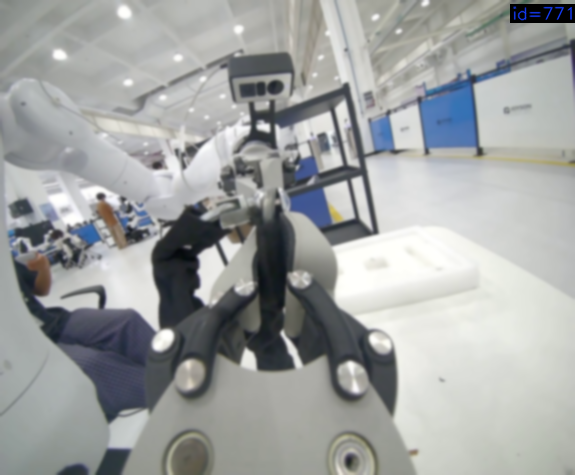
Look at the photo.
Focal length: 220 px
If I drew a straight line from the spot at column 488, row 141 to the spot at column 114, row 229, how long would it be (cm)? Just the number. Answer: 723.1
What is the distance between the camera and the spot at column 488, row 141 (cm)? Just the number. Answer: 269.2
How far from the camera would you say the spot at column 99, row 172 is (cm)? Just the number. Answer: 42.5
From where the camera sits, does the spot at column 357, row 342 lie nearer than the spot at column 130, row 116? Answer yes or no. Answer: Yes.
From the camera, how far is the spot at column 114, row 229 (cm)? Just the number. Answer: 504.2
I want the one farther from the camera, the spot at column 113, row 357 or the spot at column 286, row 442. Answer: spot at column 113, row 357
